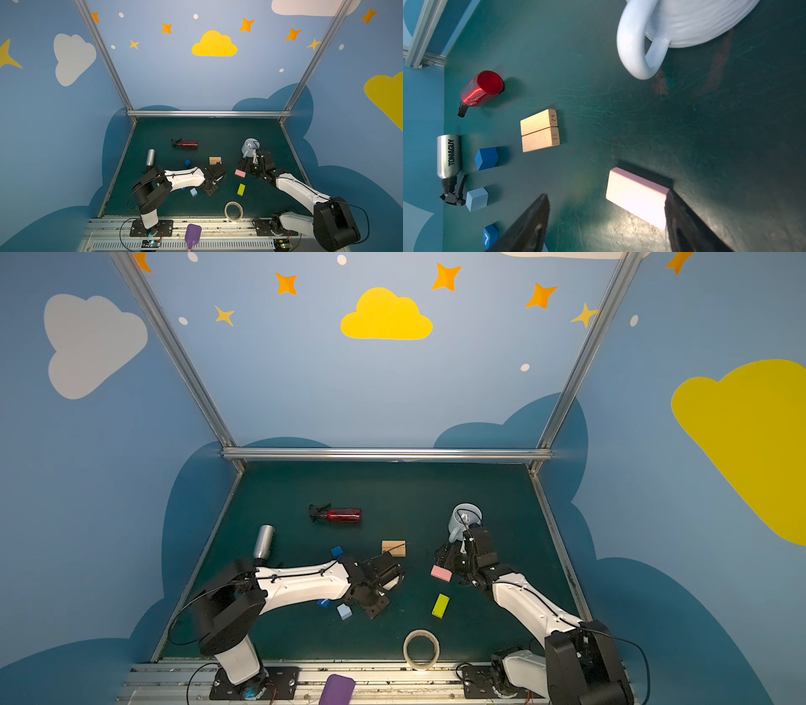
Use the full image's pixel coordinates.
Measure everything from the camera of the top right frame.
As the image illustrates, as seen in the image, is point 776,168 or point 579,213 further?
point 579,213

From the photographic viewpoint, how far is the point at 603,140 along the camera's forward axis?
0.181 m

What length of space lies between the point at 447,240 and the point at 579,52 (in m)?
0.712

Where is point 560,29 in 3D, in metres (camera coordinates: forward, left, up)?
(0.221, 0.068, 0.141)

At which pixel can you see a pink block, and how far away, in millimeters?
(637,198), 145 millimeters

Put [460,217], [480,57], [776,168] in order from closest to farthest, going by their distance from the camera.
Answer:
[776,168] → [480,57] → [460,217]

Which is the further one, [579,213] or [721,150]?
[579,213]

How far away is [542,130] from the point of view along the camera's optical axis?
221 mm

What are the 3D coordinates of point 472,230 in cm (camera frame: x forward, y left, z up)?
(39.4, 33.7, -24.9)

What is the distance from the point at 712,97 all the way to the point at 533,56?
271 millimetres

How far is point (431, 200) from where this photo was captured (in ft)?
1.746

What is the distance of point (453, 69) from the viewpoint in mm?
522

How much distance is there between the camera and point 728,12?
9.5 cm

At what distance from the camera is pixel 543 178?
24.2 centimetres

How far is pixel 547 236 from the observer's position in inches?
9.32

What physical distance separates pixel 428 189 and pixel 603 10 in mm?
787

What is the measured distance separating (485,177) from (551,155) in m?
0.244

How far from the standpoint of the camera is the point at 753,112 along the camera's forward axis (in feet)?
0.364
